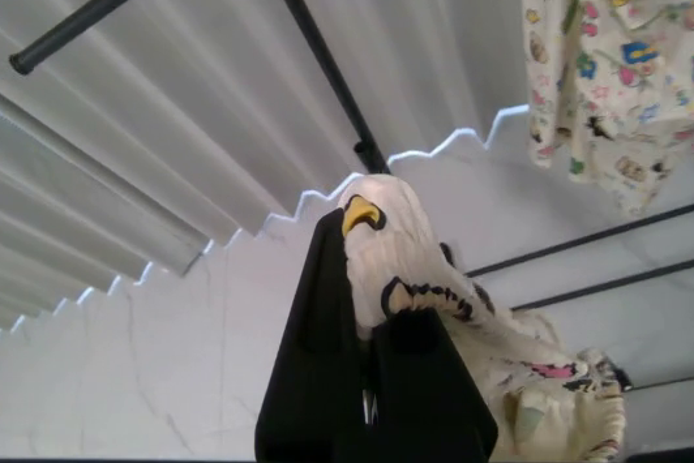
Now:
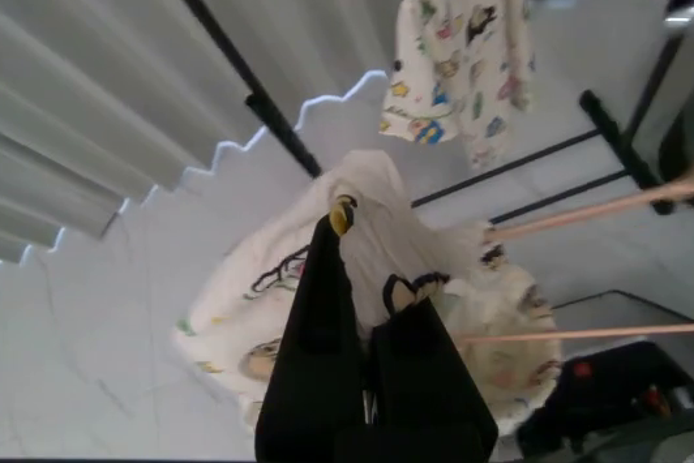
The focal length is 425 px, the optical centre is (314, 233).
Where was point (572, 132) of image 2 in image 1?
[689, 198]
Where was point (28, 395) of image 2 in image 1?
[99, 421]
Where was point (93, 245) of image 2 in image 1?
[176, 282]
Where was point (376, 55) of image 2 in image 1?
[467, 116]
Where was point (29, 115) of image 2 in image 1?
[140, 156]
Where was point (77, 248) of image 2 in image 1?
[161, 283]
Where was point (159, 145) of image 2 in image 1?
[249, 190]
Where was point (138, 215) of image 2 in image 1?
[221, 257]
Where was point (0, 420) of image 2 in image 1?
[71, 442]
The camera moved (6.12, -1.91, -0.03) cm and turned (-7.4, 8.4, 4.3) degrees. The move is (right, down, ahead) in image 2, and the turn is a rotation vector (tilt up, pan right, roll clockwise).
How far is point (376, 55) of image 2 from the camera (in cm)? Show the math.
Match in image 1: (467, 116)
Lens distortion: small
Corrected for the turn = (467, 116) rotated by (7.4, -8.4, -4.3) degrees = (394, 51)
Disparity in x = 394 - 376 = 18 px
Pixels from centre = 394 - 314 = 80 px
Depth = (focal length · move right - pixels from centre · move ahead) / disparity = (425 · 6.12 - 80 · (-0.03)) / 18 = (2601 - (-2.4)) / 18 = 2603.4 / 18 = 144.6 cm
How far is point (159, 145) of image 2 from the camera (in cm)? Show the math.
Match in image 1: (249, 190)
Lens distortion: small
Corrected for the turn = (249, 190) rotated by (7.4, -8.4, -4.3) degrees = (176, 139)
Disparity in x = 176 - 159 = 17 px
Pixels from centre = 176 - 314 = -138 px
Depth = (focal length · move right - pixels from centre · move ahead) / disparity = (425 · 6.12 - (-138) · (-0.03)) / 17 = (2601 - 4.14) / 17 = 2596.86 / 17 = 152.8 cm
